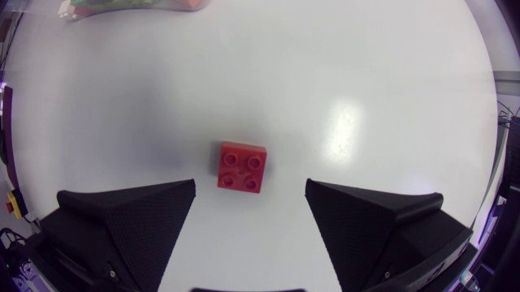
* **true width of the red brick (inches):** 1.2
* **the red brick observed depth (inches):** 4.9
